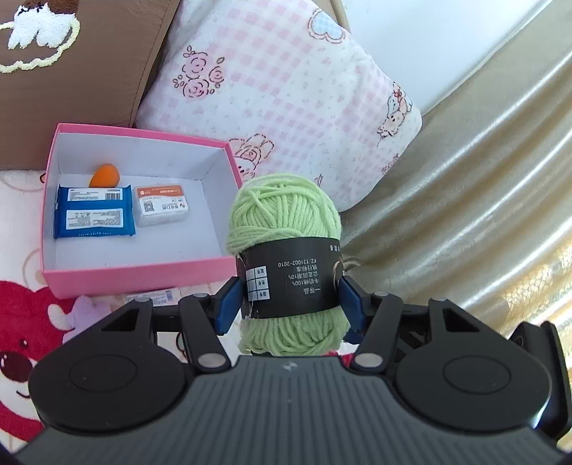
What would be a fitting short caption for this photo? Gripper holding green yarn near a pink-edged box
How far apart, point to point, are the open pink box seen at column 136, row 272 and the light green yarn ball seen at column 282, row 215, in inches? Somewhere around 8 inches.
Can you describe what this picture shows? A black gripper holds a skein of light green yarn with a black label, near an open pink-rimmed box containing a few small items, with patterned fabrics and a shiny beige cloth around it.
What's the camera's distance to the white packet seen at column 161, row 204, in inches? Around 15 inches.
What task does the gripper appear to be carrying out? It seems to be moving a ball of green yarn, perhaps to or from the open box.
